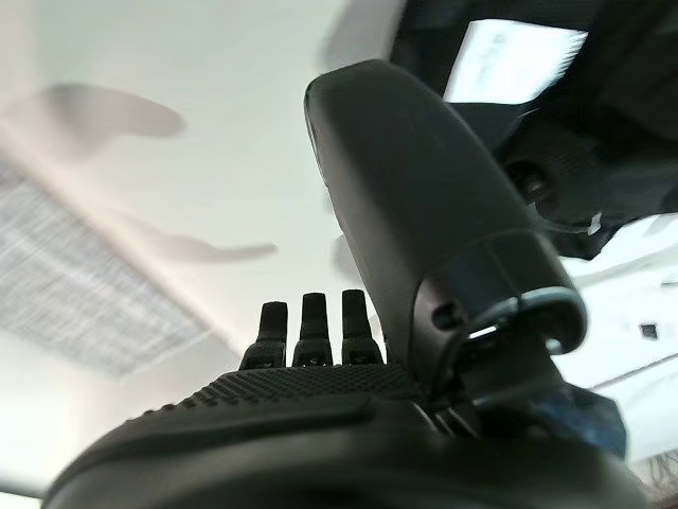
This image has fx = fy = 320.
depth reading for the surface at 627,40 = 6.2 in
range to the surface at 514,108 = 6.1 in
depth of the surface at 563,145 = 5.9 in
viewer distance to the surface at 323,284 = 14.3 in
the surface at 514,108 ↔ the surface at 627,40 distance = 2.8 in
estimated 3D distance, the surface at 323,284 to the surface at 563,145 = 10.2 in
